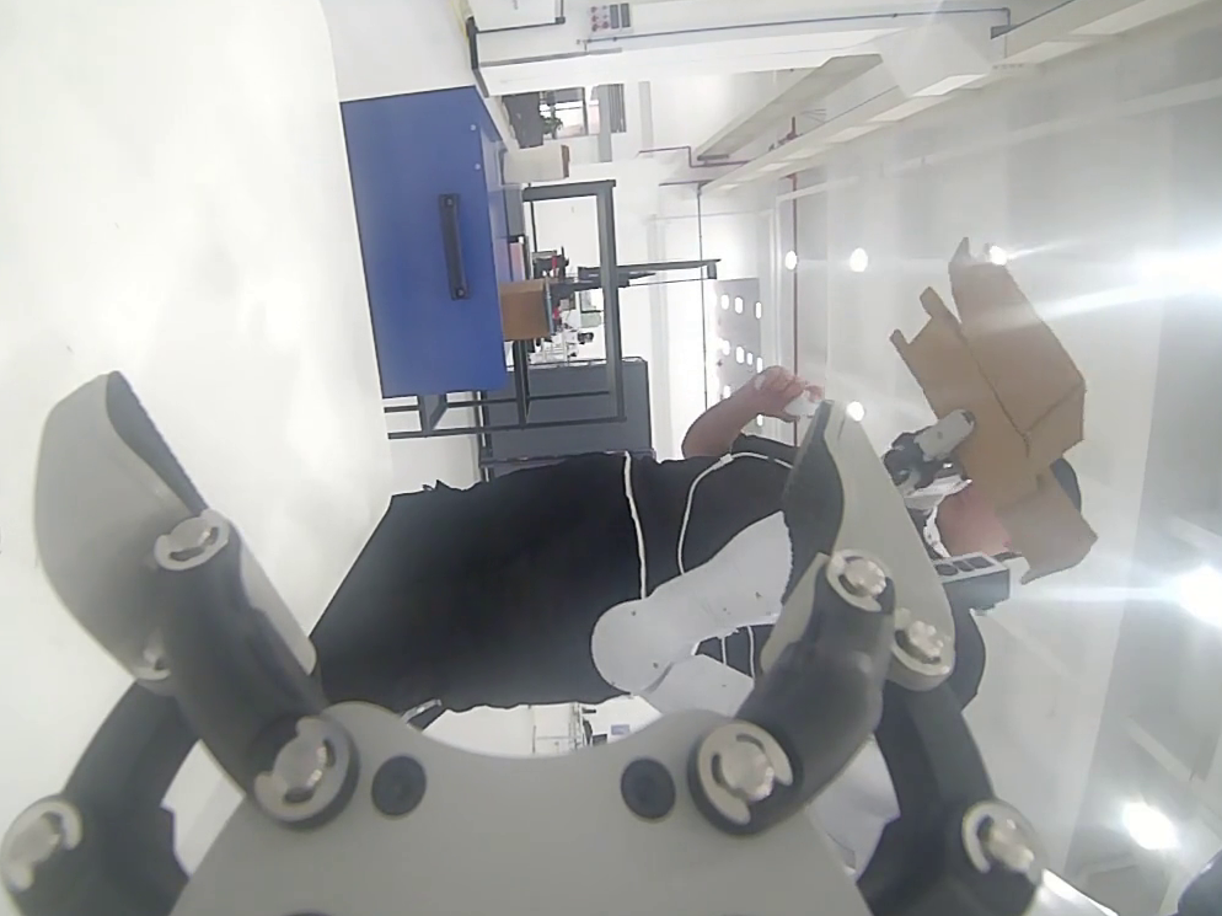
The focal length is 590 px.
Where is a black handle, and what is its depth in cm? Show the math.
Location: (448, 202)
Edges: (448, 194), (458, 299)
Span in pixels = sqrt((458 - 448)^2 + (299 - 194)^2) = 105 px
Real span: about 13.7 cm
Distance from the camera = focal length * real span / span in pixels = 590 * 13.7 / 105 = 77.0 cm
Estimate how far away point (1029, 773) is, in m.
4.12
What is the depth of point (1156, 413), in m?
3.66
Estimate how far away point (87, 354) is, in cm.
28.3
